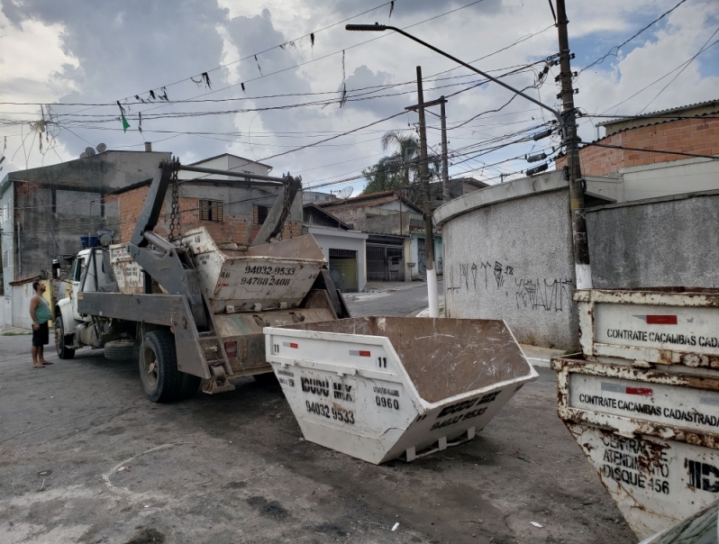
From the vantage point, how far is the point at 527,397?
717 centimetres

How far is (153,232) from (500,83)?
6465mm

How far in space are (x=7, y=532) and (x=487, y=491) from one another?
3.49m

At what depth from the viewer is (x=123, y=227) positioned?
2798 centimetres

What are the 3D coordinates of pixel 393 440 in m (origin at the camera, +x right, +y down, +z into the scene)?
(0.28, 1.39, 4.27)

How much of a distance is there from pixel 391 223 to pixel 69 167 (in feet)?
70.9

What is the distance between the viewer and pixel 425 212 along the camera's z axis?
664 inches

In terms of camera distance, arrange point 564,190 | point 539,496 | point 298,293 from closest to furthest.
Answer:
point 539,496 → point 298,293 → point 564,190

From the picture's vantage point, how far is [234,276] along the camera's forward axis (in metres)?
6.45

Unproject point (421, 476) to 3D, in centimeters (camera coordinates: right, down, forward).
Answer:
(52, 172, 437)

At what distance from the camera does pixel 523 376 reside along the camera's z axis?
4941 mm

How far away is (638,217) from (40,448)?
997 cm

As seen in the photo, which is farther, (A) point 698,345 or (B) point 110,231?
(B) point 110,231

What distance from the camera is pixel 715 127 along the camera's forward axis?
10.9 metres

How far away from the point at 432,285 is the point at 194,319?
33.9 feet

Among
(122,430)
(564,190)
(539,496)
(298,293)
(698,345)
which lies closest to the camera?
(698,345)

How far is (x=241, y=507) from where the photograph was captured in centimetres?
386

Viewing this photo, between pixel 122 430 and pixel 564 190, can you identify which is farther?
pixel 564 190

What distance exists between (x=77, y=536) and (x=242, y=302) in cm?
360

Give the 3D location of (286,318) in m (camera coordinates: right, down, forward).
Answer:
(-1.00, 0.63, 7.06)

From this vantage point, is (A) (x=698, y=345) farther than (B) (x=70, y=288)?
No

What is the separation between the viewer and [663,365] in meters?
2.94

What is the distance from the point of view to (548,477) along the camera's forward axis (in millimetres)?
4355
